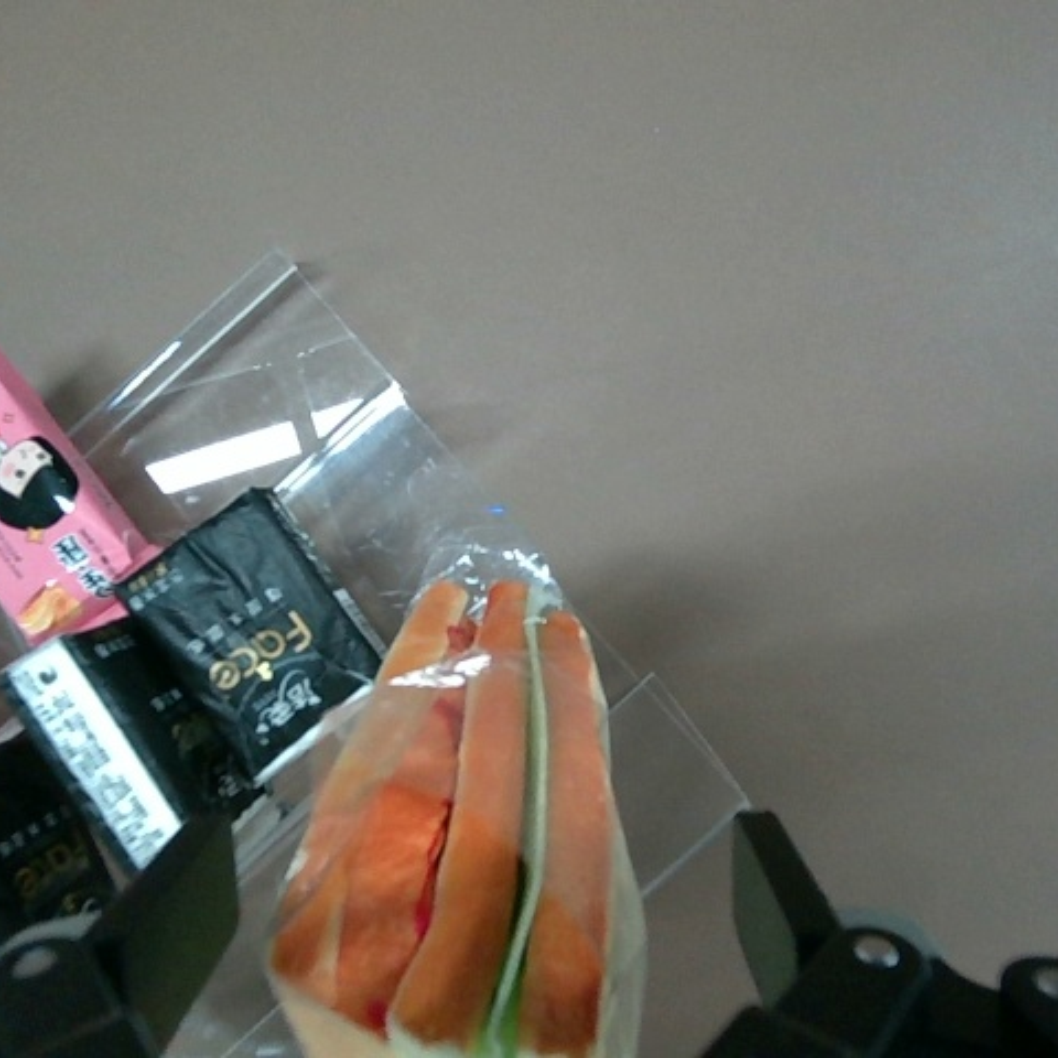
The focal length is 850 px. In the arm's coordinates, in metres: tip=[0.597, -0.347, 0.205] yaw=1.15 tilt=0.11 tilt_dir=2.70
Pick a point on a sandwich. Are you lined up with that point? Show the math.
Sandwich: at (472, 772)
Spot straight below the gripper: (491, 821)
Error right in the image ~ -0.003 m
Error up in the image ~ 0.010 m
Image right, in the arm's axes = (cos(yaw), sin(yaw)) = (cos(1.15), sin(1.15)) = (0.408, 0.913)
Image up, in the arm's axes = (-sin(yaw), cos(yaw)) = (-0.913, 0.408)
Move = error right * image right + error up * image up = -0.003 * (0.408, 0.913) + 0.010 * (-0.913, 0.408) = (-0.010, 0.001) m
Target = tip + move = (0.597, -0.347) + (-0.010, 0.001) = (0.587, -0.346) m
Length of the move = sqrt((-0.010)**2 + 0.001**2) = 0.010 m
Lined up (within 0.02 m)? 0.010 < 0.02, so yes
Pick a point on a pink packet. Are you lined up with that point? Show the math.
Pink packet: at (5, 477)
Spot straight below the gripper: (491, 821)
Error right in the image ~ -0.179 m
Error up in the image ~ 0.073 m
Image right, in the arm's axes = (cos(yaw), sin(yaw)) = (cos(1.15), sin(1.15)) = (0.408, 0.913)
Image up, in the arm's axes = (-sin(yaw), cos(yaw)) = (-0.913, 0.408)
Move = error right * image right + error up * image up = -0.179 * (0.408, 0.913) + 0.073 * (-0.913, 0.408) = (-0.140, -0.134) m
Target = tip + move = (0.597, -0.347) + (-0.140, -0.134) = (0.457, -0.481) m
Length of the move = sqrt((-0.140)**2 + (-0.134)**2) = 0.194 m
Lined up (within 0.02 m)? 0.194 >= 0.02, so no
